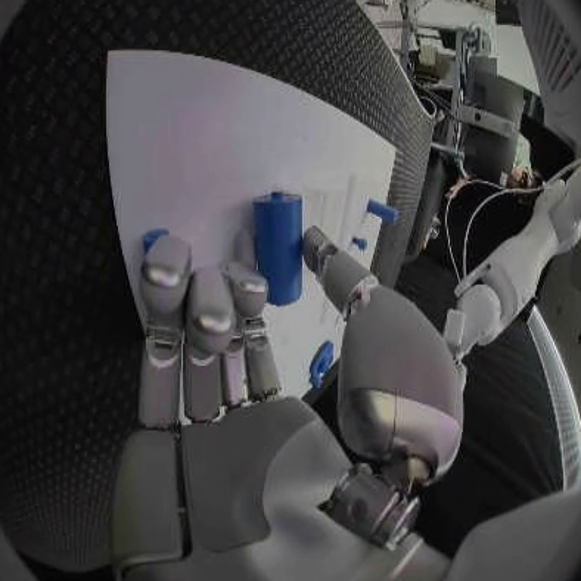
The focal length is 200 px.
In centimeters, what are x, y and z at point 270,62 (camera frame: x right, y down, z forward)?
(-1.2, -12.3, 9.7)

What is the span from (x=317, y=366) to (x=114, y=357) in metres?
0.299

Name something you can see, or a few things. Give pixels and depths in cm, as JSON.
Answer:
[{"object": "blue cylinder", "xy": [277, 245], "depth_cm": 13.5}]

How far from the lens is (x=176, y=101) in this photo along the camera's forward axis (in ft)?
0.237

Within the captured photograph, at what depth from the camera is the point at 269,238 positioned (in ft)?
0.436

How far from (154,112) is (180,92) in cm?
1.7

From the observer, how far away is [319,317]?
28.6 cm

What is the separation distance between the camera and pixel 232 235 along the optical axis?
0.131 metres

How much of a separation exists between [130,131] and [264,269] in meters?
0.111

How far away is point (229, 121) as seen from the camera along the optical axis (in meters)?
0.097

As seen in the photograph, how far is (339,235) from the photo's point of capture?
0.774 feet

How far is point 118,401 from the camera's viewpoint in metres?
0.108

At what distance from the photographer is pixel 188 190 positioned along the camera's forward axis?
0.319ft

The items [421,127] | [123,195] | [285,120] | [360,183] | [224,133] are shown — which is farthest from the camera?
[421,127]

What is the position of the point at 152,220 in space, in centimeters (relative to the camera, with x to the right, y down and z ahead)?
(-7.5, -3.0, 8.9)

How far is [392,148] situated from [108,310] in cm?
39.4

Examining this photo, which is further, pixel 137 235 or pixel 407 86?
pixel 407 86

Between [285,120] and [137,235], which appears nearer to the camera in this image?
[137,235]
